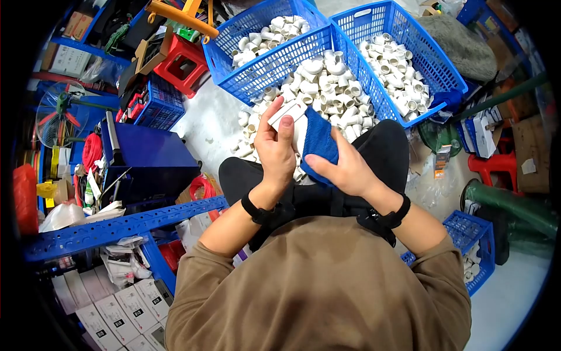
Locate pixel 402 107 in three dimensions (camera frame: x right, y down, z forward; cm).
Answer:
(62.3, -36.2, 80.6)

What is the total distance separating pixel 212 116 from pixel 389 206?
1.375 m

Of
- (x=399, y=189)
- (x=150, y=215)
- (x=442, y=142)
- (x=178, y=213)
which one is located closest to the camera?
(x=399, y=189)

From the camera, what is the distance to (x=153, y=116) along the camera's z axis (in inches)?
44.60

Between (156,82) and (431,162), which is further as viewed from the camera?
(156,82)

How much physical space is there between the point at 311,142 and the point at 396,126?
442 millimetres

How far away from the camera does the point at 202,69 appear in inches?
45.91

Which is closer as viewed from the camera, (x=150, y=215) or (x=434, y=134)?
(x=150, y=215)

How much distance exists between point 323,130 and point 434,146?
1131 millimetres

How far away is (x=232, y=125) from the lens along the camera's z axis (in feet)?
4.056

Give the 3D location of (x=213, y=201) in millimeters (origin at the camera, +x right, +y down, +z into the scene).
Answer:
(-439, 160, 959)

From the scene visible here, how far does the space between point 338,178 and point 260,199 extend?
144mm

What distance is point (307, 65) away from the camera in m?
0.824

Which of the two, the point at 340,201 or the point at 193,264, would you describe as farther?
the point at 340,201

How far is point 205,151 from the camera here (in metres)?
1.329

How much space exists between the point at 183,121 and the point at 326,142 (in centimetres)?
157.3

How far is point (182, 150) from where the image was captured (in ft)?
4.161

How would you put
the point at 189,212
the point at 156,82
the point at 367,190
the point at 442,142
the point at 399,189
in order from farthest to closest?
the point at 156,82 → the point at 442,142 → the point at 189,212 → the point at 399,189 → the point at 367,190

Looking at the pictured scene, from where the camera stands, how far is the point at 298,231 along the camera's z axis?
41.0 centimetres

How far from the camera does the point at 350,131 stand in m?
0.959

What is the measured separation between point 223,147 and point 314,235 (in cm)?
109.4

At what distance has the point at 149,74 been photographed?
3.243 feet

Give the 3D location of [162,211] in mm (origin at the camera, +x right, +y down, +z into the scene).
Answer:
(-525, 157, 592)
